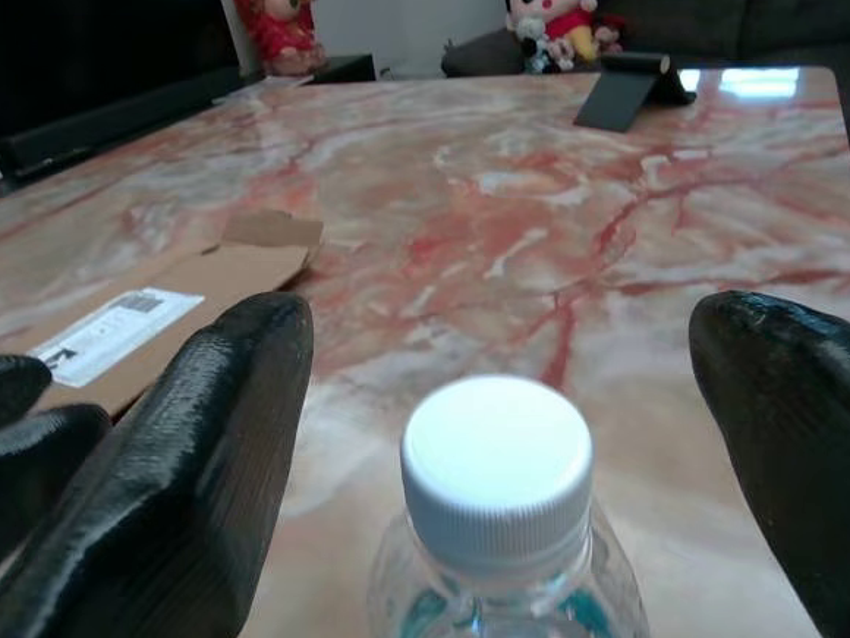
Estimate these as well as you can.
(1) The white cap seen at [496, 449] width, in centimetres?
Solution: 2.7 centimetres.
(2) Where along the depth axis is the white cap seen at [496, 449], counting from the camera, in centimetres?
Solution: 8.9 centimetres.
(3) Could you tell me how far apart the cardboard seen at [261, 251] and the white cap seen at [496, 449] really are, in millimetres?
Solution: 391 millimetres.
